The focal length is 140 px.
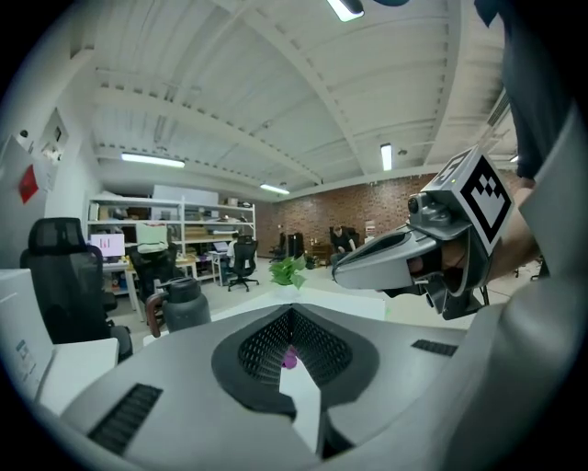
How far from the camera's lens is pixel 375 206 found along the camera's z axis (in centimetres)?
374.0

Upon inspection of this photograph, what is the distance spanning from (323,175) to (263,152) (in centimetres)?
236.2

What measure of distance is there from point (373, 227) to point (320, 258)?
1.90m

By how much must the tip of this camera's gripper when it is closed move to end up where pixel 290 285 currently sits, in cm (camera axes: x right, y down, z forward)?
(-1.5, 20.0, 53.6)

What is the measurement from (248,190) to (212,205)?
1.66m

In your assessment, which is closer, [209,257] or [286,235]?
[209,257]

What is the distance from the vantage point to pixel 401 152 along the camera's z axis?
2494 mm

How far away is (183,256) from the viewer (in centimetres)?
200.5

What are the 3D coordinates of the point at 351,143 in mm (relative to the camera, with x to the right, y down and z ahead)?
(1127, -1705, 2272)

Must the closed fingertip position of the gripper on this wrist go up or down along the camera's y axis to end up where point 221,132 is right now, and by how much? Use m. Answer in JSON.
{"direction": "up", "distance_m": 1.680}

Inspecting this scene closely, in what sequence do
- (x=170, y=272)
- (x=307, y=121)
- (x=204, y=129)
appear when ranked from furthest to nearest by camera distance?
(x=307, y=121)
(x=204, y=129)
(x=170, y=272)

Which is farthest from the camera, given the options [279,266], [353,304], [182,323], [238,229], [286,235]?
[286,235]

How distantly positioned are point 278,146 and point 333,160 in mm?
1478

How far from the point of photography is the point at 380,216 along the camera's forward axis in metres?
3.65

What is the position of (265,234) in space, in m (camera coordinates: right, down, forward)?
(-1.166, 0.038, 6.077)

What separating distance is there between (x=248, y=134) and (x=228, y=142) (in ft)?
1.53

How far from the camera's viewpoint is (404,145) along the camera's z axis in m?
2.26

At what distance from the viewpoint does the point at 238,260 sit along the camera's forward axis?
8.085 ft

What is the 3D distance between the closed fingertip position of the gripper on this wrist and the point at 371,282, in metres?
0.06

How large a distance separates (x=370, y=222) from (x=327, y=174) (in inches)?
78.94

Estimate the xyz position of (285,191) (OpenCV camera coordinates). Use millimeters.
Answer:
(-229, -1348, 4407)

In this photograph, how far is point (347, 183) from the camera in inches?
163.44

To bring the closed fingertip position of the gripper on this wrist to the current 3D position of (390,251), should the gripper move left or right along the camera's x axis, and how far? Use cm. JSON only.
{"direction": "right", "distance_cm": 7.9}

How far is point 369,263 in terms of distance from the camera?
10.9 centimetres

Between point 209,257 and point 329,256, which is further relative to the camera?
point 329,256

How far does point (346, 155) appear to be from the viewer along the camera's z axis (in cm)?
298.4

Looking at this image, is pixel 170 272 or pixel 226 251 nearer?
pixel 170 272
